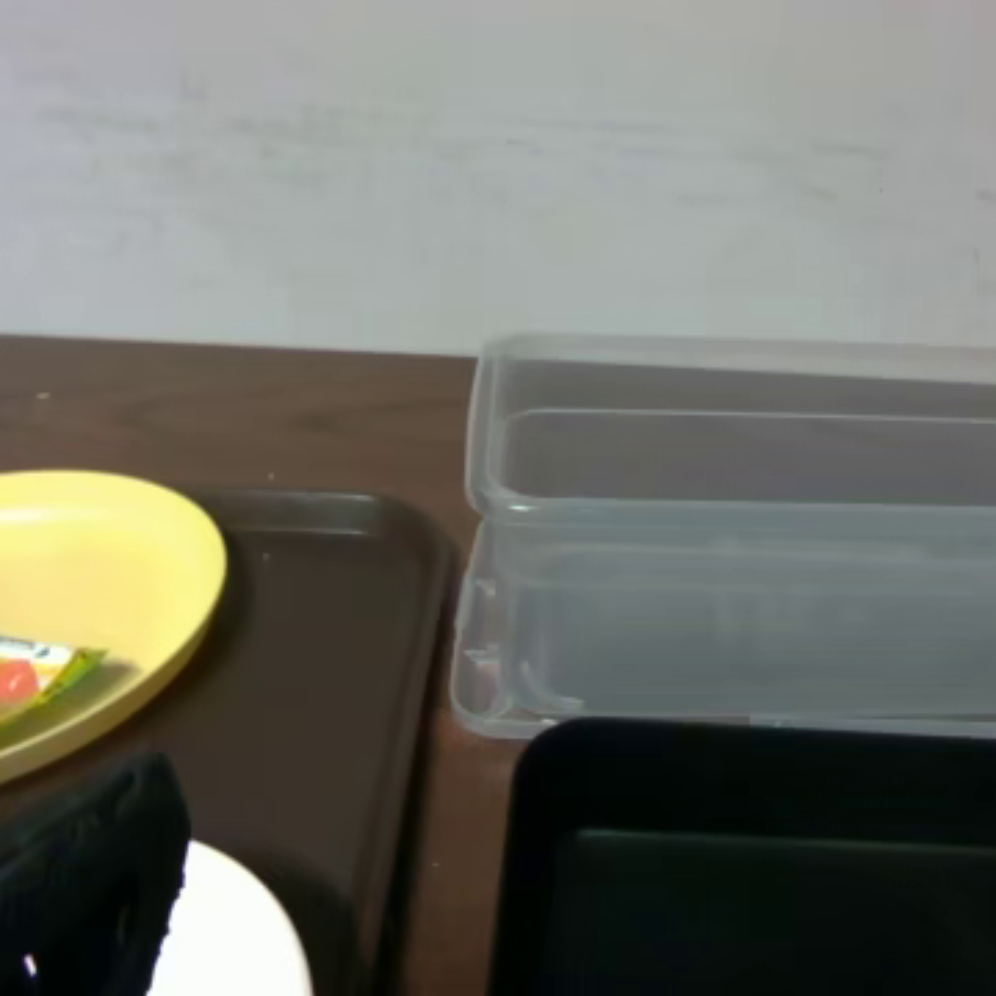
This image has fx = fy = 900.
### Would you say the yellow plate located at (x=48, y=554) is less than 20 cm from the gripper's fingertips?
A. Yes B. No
B. No

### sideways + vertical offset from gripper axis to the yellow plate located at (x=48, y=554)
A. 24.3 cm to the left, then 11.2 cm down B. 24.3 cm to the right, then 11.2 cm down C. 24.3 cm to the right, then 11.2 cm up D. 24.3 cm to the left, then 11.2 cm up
A. 24.3 cm to the left, then 11.2 cm down

